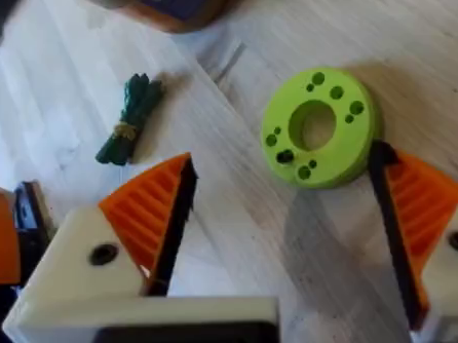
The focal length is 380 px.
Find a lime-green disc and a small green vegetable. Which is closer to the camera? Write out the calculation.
Lime-green disc: pixel (344, 138), depth: about 26.5 cm
Small green vegetable: pixel (128, 118), depth: about 39.3 cm
Depths: 26.5 < 39.3
Closer: lime-green disc
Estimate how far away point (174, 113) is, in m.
0.390
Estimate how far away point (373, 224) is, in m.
0.259
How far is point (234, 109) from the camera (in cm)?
34.9
